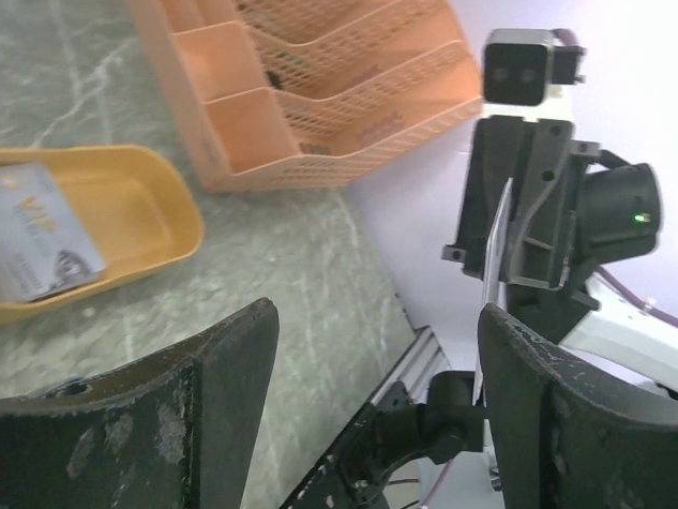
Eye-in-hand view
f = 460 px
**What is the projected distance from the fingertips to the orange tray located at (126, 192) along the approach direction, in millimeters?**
209 mm or so.

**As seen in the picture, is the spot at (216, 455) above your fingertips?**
No.

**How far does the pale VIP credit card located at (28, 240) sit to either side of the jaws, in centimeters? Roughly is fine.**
23 cm to the left to line up with the pale VIP credit card located at (28, 240).

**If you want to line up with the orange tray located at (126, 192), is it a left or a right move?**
Left, as far as I can tell.

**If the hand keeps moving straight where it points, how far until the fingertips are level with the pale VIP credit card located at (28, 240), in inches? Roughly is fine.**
Looks like 4 in.

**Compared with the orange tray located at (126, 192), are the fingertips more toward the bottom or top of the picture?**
The fingertips are closer to the bottom edge than the orange tray located at (126, 192).

